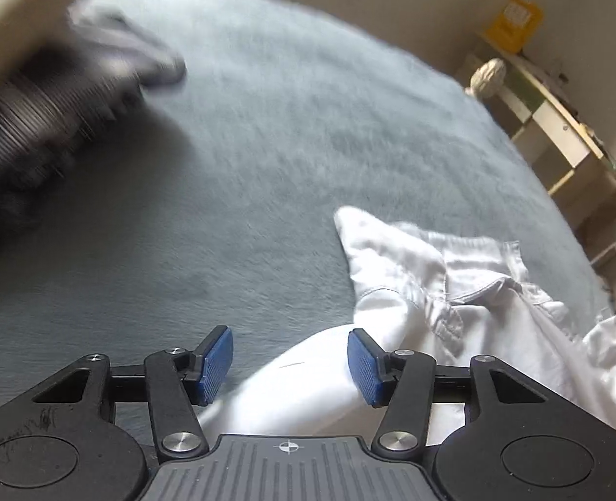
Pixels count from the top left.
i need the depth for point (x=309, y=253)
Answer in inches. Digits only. 9.2
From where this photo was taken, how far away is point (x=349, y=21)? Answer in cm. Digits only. 120.9
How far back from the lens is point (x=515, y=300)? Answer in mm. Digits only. 300
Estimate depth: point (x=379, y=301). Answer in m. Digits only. 0.209
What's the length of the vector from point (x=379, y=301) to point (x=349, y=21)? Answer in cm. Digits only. 135.0
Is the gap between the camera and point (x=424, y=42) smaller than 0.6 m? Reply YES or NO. NO
